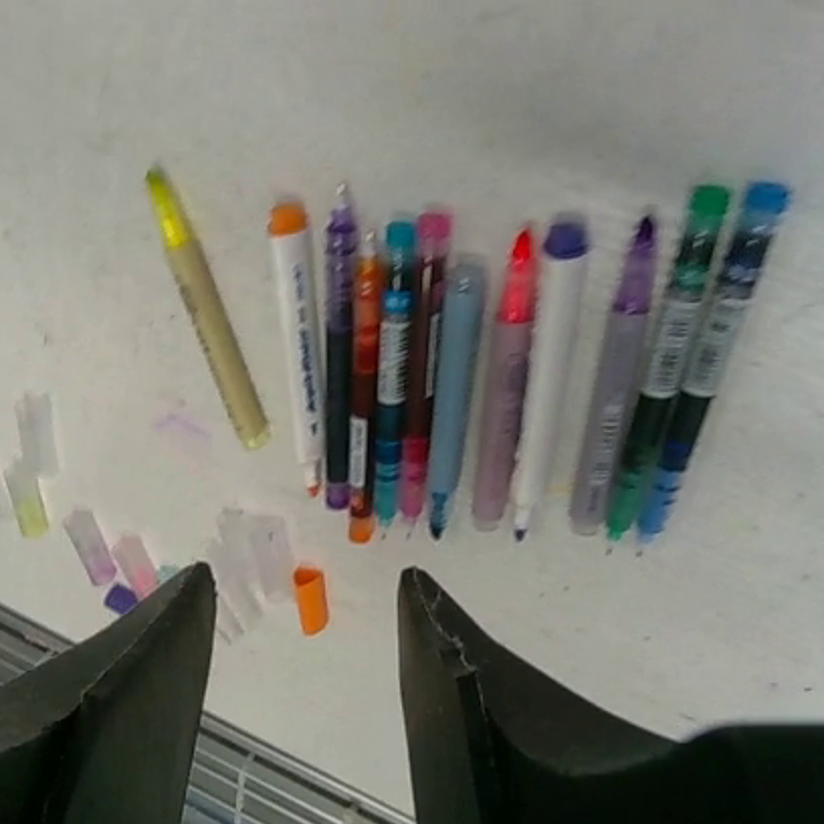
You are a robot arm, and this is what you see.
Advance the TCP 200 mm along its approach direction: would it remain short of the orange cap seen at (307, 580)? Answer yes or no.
no
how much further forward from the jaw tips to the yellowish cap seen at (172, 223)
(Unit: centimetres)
approximately 16.1 cm
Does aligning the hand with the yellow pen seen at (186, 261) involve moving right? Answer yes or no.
no
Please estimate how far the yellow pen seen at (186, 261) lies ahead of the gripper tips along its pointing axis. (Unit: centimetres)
approximately 15.5 cm
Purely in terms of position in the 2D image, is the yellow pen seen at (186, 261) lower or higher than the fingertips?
higher
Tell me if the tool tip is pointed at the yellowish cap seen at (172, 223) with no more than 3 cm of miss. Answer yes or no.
no
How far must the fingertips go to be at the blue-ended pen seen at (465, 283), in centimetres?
approximately 12.8 cm
